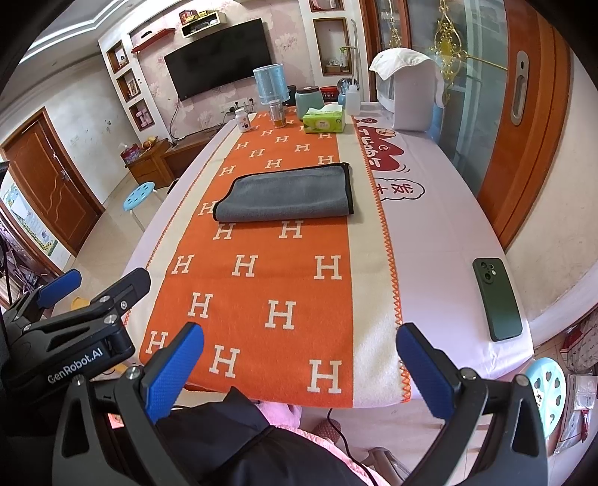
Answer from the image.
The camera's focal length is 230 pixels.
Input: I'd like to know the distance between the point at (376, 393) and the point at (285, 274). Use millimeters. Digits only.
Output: 233
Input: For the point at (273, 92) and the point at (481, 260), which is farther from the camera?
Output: point at (273, 92)
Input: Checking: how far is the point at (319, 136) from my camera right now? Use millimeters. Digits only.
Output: 686
